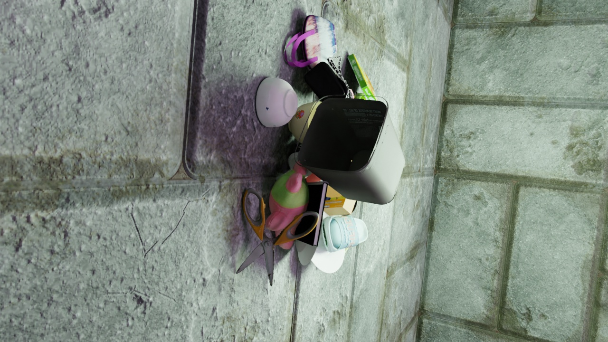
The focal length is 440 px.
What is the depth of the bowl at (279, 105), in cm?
99.0
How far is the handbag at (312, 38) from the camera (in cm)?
109.4
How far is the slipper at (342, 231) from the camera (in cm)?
131.2
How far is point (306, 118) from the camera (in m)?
1.063
